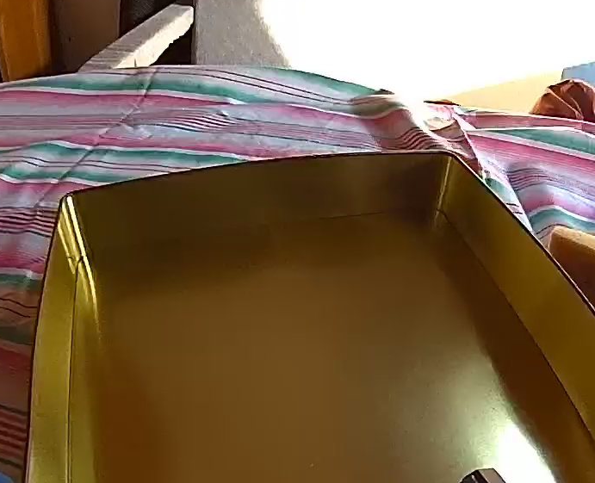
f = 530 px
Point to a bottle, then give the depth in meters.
No bottle in this image.
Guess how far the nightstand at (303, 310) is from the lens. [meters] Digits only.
Can't see any nightstand.
